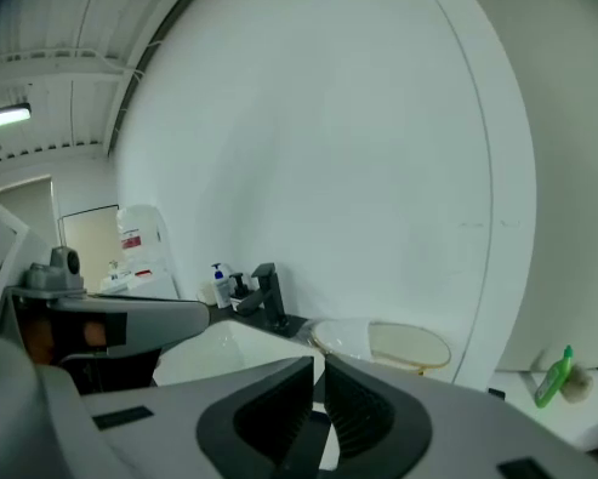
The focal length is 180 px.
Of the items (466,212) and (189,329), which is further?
(466,212)

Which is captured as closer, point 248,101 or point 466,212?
point 466,212

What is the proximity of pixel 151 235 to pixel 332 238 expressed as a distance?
1178 mm

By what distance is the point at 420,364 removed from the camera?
0.245 m

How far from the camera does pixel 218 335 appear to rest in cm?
55.2

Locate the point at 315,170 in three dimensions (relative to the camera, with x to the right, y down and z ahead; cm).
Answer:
(3.8, -16.2, 41.7)

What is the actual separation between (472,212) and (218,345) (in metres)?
0.762

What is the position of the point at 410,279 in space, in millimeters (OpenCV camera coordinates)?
(236, 81, 339)

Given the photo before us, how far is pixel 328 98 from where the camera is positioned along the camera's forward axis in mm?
365

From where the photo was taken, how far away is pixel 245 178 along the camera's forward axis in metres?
0.547

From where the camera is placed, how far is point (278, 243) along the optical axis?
0.525 meters

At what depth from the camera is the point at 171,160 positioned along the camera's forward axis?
0.829 m

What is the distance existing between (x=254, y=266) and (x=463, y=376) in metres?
0.694

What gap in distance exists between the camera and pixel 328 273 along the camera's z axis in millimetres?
452

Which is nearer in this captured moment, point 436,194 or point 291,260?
point 436,194

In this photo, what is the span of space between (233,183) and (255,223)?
0.157 m

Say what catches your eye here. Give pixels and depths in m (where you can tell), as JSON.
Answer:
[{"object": "green bottle", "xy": [553, 376]}, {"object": "pale oval dish", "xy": [403, 346], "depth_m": 0.296}]

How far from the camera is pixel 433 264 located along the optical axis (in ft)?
1.011
